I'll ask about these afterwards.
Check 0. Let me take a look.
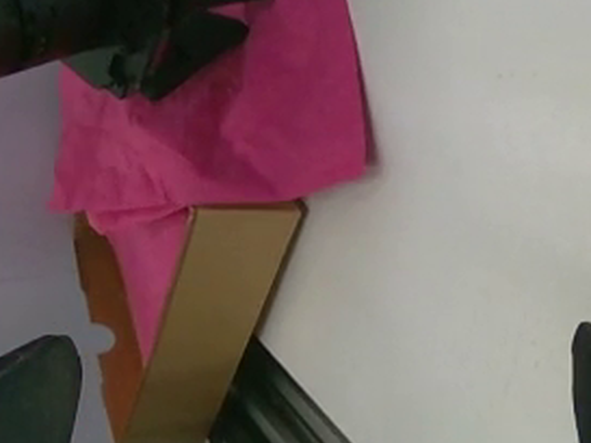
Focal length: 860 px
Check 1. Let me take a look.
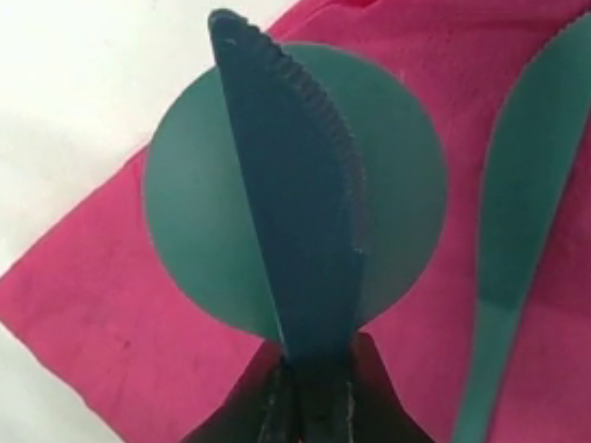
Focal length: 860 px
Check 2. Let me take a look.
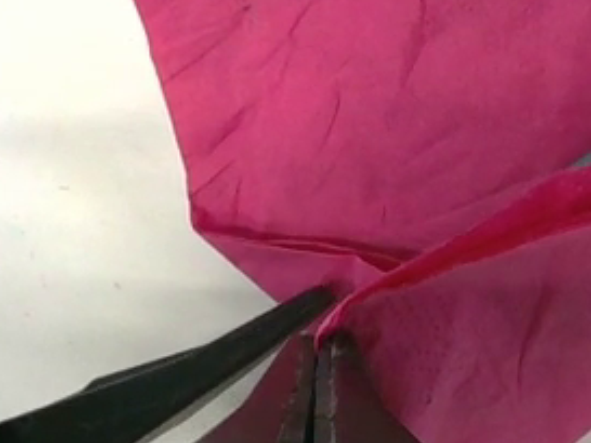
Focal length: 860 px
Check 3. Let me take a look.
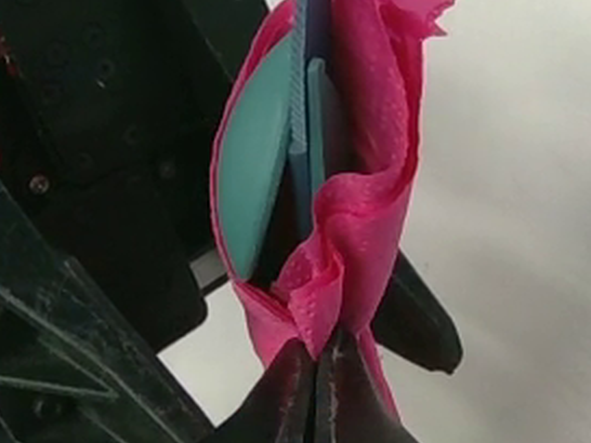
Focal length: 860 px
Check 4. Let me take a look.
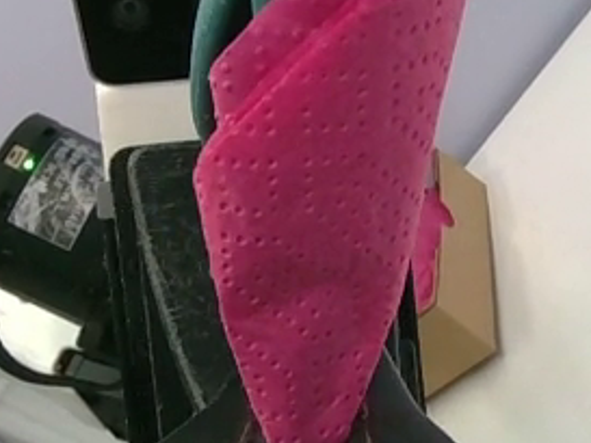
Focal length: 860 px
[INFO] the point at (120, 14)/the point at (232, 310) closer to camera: point at (232, 310)
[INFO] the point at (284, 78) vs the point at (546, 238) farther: point at (546, 238)
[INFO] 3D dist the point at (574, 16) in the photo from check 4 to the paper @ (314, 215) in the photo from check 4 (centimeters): 75
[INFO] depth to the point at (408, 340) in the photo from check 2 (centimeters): 17
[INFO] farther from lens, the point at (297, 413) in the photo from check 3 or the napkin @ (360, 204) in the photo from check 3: napkin @ (360, 204) in the photo from check 3
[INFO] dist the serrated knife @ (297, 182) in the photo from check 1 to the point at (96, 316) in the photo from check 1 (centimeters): 14
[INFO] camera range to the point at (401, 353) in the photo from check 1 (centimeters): 18
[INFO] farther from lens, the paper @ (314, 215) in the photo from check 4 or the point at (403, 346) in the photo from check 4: point at (403, 346) in the photo from check 4
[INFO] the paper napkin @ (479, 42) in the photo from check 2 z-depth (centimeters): 18
